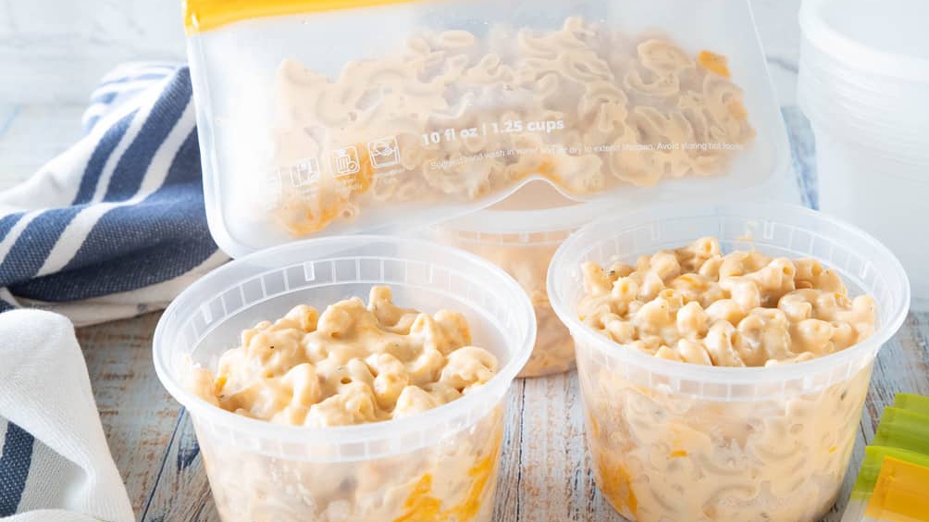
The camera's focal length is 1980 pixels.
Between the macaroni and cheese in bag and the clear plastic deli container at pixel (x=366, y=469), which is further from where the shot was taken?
the macaroni and cheese in bag
